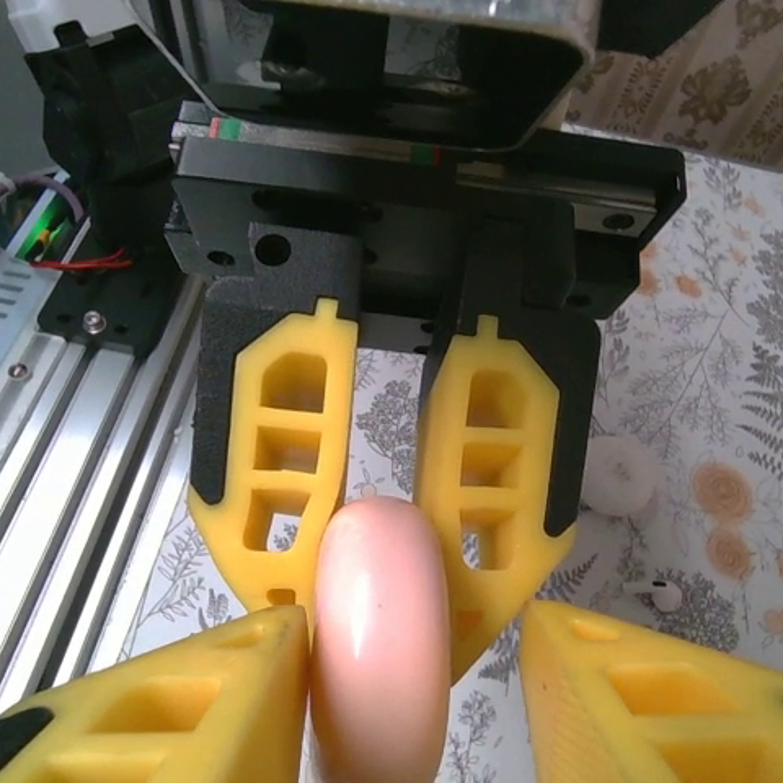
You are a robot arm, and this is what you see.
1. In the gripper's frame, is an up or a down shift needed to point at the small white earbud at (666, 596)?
down
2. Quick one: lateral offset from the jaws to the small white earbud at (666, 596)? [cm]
right: 14.2
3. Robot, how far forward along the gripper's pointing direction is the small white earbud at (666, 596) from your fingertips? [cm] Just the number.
19.8
